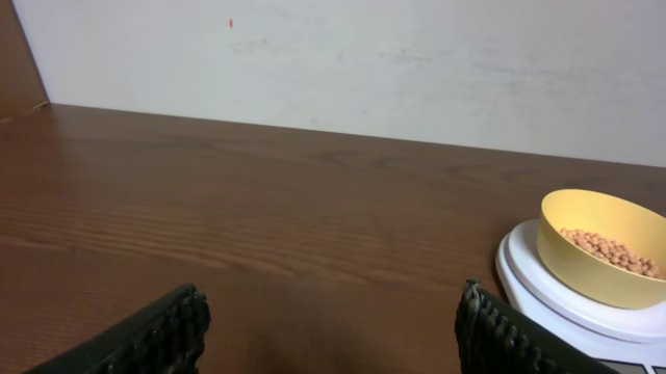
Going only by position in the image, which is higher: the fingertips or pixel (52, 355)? the fingertips
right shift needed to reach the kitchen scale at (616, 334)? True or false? true
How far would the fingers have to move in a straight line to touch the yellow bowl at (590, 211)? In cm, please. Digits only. 34.6
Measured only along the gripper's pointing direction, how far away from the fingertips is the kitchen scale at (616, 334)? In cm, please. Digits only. 11.0
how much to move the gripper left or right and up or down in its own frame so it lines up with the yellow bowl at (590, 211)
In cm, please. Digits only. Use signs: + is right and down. [25.2, 9.4]
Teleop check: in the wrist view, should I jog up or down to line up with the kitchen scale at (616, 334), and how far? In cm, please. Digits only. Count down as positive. 14.1
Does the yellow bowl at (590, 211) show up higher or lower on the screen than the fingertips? higher
